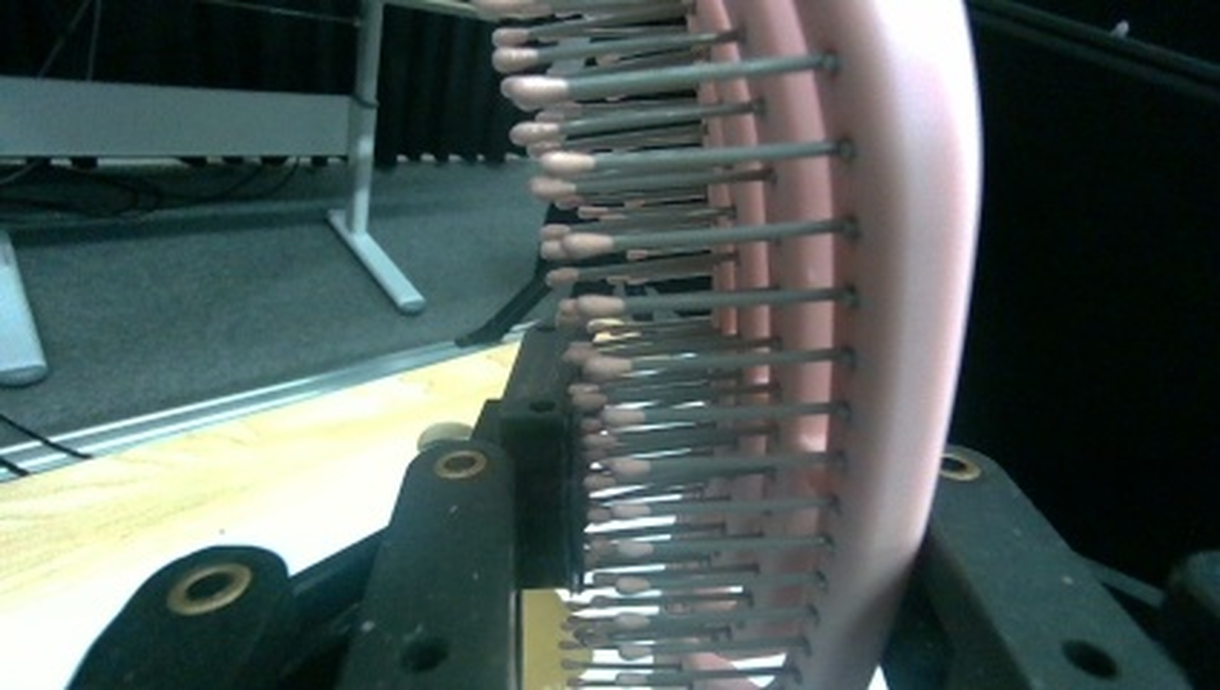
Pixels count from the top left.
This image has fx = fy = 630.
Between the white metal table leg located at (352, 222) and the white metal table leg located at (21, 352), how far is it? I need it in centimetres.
77.3

